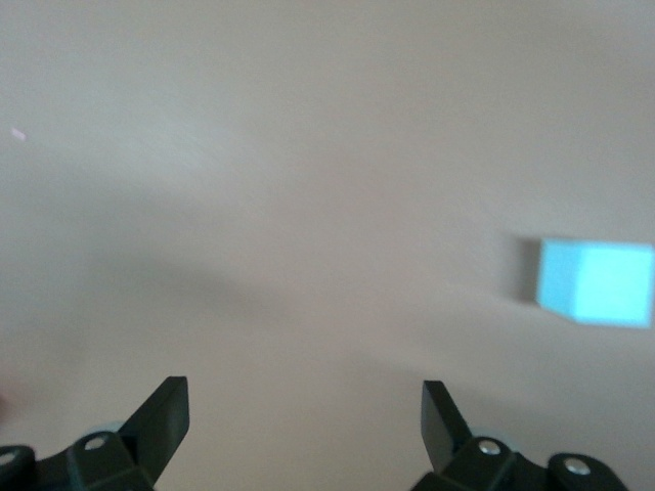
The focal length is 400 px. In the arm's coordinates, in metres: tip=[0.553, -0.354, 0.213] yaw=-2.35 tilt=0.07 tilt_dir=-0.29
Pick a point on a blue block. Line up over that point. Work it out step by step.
Blue block: pixel (592, 281)
Spot straight below the gripper: (328, 308)
Offset right in the picture ≈ 0.219 m
Offset up in the picture ≈ 0.029 m
Picture right, in the arm's axes = (cos(yaw), sin(yaw)) = (cos(-2.35), sin(-2.35)) = (-0.703, -0.711)
Picture up, in the arm's axes = (-sin(yaw), cos(yaw)) = (0.711, -0.703)
Move = offset right × picture right + offset up × picture up = 0.219 × (-0.703, -0.711) + 0.029 × (0.711, -0.703) = (-0.133, -0.176) m
Target = tip + move = (0.553, -0.354) + (-0.133, -0.176) = (0.420, -0.530) m
Distance to move = √((-0.133)² + (-0.176)²) = 0.221 m
Lined up before the move (within 0.02 m)? 0.221 ≥ 0.02, so no
